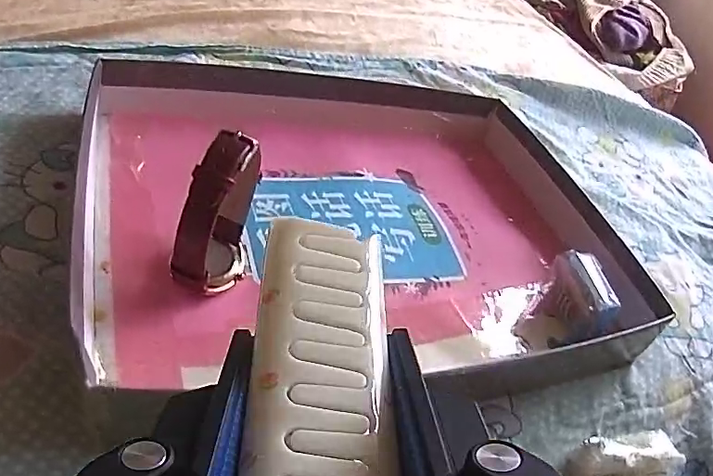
Which way the small blue case at (x=587, y=289) moves to reach the brown-strap watch, left or right in the image: left.
In camera directions, the shallow dark box at (x=559, y=178) must be moved to the brown-strap watch at (x=216, y=225) by 8.2 inches to the left, 1.1 inches down and 5.2 inches back.
Camera depth of the shallow dark box at (x=559, y=178) relative to the cream comb-like hair clip: farther.
To reach the cream comb-like hair clip, the small blue case at (x=587, y=289) would have to move horizontally in the image, toward the left.
the depth move for the small blue case at (x=587, y=289) to reach the cream comb-like hair clip, relative to the camera, is closer
The way the cream comb-like hair clip must go, vertically in the frame, to land at the shallow dark box at (x=559, y=178) is up.
